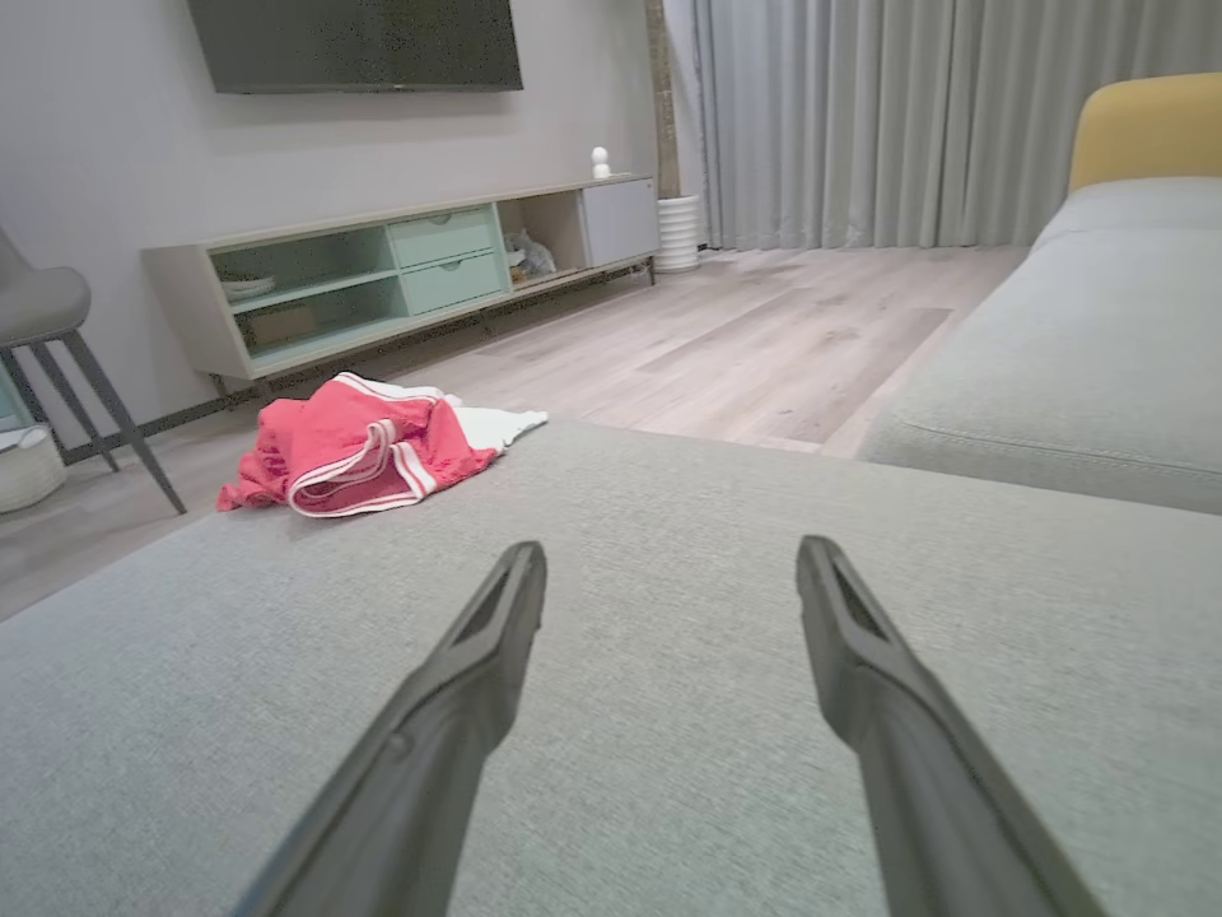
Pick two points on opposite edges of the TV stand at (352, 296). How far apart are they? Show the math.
True size ≈ 197.4 cm
Endpoints: (172, 326), (657, 247)
Size in the image = √((657 − 172)² + (326 − 247)²) = 491 px
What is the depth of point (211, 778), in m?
0.239
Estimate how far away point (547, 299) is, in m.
3.036
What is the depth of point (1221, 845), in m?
0.164
